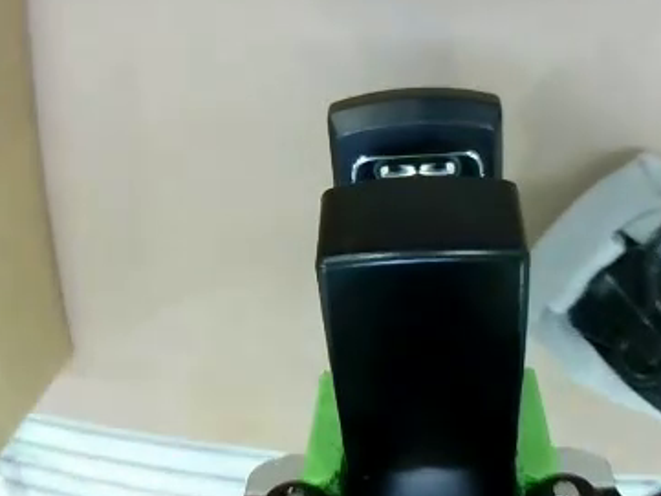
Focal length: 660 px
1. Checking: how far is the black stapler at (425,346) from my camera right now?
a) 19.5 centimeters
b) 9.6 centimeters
b) 9.6 centimeters
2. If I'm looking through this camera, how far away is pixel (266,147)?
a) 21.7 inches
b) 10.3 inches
b) 10.3 inches
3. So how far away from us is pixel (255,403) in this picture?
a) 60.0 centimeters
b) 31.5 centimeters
b) 31.5 centimeters
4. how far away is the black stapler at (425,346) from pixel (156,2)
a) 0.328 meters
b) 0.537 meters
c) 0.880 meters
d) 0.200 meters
d) 0.200 meters
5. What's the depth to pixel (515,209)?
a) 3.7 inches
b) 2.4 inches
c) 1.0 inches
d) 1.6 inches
a) 3.7 inches
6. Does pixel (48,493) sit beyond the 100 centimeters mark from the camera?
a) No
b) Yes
a) No
